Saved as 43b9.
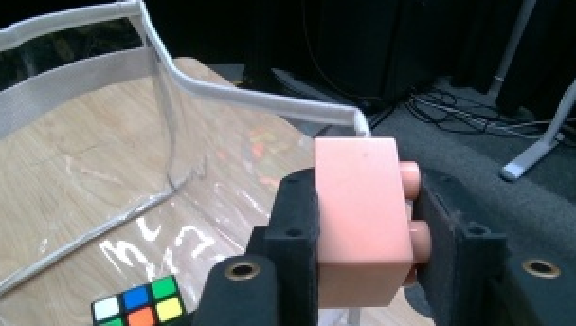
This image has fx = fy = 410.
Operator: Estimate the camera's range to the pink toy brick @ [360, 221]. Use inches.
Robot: approx. 3.5 inches
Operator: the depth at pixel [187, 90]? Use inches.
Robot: approx. 9.3 inches
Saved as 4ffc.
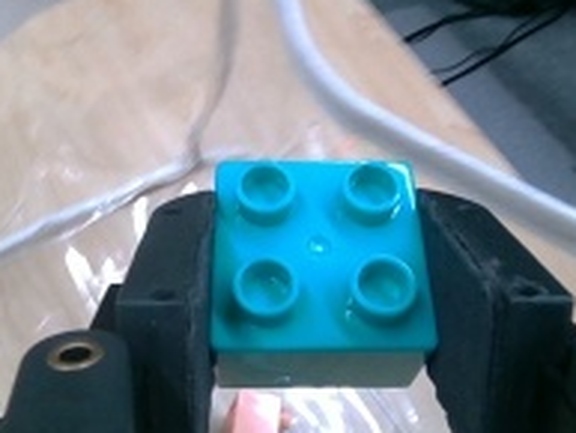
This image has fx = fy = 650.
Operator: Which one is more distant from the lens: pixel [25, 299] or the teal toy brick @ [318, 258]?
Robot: pixel [25, 299]
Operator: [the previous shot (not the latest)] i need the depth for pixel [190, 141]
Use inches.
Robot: approx. 18.7 inches
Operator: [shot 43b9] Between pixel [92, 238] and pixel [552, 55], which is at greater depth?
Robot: pixel [552, 55]
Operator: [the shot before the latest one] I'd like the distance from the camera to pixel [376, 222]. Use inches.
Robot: approx. 3.5 inches
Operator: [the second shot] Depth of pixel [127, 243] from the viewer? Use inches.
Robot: approx. 13.5 inches
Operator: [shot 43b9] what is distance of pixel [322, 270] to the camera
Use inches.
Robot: approx. 3.4 inches
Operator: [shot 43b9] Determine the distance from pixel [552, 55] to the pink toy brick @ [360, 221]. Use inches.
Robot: approx. 79.3 inches
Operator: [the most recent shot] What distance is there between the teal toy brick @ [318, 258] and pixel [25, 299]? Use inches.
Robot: approx. 10.2 inches
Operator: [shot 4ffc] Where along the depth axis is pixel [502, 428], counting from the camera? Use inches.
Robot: approx. 3.0 inches
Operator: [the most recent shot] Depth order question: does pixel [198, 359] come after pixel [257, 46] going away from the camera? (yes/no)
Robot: no
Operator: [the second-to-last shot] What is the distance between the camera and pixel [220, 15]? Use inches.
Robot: approx. 63.2 inches
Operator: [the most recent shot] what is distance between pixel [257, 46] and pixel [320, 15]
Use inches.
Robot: approx. 2.5 inches
